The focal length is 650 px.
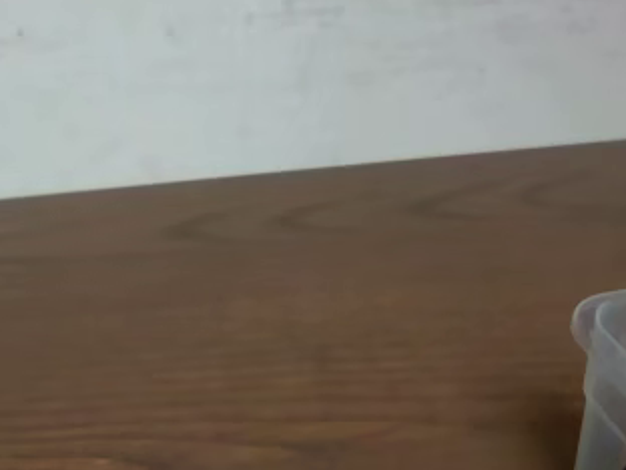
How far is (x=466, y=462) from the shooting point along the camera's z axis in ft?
1.012

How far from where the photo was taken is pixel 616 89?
2.029 feet

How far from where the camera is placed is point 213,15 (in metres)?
0.535

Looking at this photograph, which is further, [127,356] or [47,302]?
[47,302]

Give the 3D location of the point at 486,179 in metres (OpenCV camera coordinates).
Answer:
(0.152, -0.048, 0.586)

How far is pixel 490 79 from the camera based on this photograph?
23.46 inches

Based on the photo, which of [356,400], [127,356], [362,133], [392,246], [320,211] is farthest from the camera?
[362,133]

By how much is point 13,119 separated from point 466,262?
39.3 cm

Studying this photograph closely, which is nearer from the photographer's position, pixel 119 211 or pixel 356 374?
pixel 356 374

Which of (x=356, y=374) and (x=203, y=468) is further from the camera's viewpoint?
(x=356, y=374)

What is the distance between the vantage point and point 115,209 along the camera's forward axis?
1.850ft

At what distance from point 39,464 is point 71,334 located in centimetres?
11.0

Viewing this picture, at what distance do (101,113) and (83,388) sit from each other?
0.280m

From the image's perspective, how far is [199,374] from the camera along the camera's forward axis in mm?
372

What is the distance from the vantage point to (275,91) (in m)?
0.573

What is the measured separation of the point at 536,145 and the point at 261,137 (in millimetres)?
263

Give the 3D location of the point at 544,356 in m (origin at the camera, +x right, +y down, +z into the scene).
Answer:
(0.132, 0.070, 0.375)

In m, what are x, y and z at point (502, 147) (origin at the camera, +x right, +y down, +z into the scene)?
(0.179, -0.082, 0.632)

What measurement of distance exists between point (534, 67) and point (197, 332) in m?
0.391

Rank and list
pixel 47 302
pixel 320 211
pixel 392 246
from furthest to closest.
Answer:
pixel 320 211 → pixel 392 246 → pixel 47 302

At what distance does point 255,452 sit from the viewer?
31.8cm

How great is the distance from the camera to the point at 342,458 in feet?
1.027

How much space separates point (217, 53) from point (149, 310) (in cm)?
23.6
